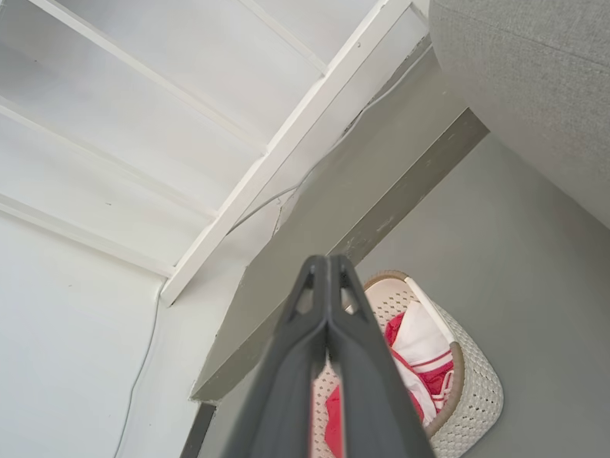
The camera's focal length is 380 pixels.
[request] At what distance from the camera does the point at (582, 116) appear?
[reply] 23.0 centimeters
[request] the depth at the point at (300, 253)?
[reply] 88.1 centimeters
[request] Report the depth value at the point at (150, 255).
[reply] 94.9 centimeters
